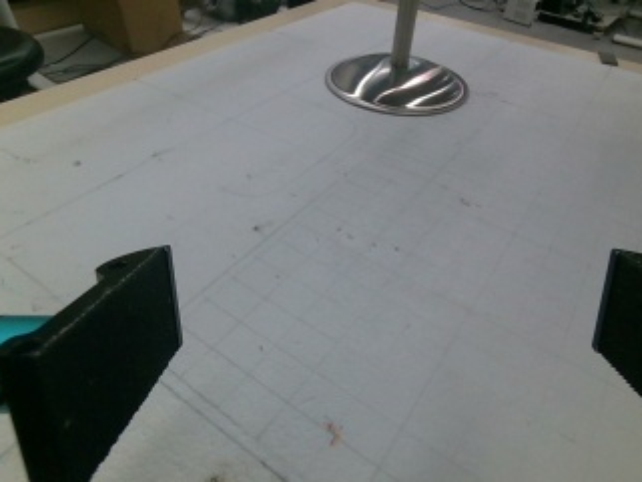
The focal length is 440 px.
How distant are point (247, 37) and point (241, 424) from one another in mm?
484

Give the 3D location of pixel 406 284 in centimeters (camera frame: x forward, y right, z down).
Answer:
(24.8, 4.9, 2.5)

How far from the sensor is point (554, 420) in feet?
0.62

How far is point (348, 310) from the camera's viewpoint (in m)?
0.23

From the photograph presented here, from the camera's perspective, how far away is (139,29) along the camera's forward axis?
6.376ft

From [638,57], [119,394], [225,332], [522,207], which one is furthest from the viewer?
[638,57]

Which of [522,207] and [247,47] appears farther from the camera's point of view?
[247,47]

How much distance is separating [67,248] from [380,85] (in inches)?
12.20

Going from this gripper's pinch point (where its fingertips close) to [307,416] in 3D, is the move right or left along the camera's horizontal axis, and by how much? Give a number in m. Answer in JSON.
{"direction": "left", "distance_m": 0.021}

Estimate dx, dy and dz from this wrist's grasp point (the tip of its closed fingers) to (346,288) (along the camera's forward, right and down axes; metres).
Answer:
(0.133, -0.001, 0.019)

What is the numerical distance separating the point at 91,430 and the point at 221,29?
244.6 centimetres

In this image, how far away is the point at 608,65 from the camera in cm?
56.1

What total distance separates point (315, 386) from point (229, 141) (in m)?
0.23

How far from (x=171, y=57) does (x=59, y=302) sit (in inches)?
13.50

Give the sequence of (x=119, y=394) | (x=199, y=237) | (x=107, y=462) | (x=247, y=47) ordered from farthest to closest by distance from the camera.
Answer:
(x=247, y=47), (x=199, y=237), (x=107, y=462), (x=119, y=394)

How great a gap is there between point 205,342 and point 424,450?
114 millimetres

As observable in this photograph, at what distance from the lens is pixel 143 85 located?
1.405 ft

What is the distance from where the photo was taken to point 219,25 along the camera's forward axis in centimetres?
224.6

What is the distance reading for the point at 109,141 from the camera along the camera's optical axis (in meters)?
0.35

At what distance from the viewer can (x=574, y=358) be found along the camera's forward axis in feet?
0.70

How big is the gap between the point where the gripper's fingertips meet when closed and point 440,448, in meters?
0.11

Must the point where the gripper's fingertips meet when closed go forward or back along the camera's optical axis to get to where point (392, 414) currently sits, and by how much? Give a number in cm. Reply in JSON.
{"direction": "forward", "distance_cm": 7.9}

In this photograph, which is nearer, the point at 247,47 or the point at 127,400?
the point at 127,400

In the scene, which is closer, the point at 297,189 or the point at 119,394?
the point at 119,394

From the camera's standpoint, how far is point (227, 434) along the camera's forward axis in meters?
0.18

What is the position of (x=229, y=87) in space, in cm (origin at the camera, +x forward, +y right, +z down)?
(43.0, -8.9, -15.0)

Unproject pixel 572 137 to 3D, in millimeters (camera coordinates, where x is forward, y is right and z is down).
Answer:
(383, 229, -94)
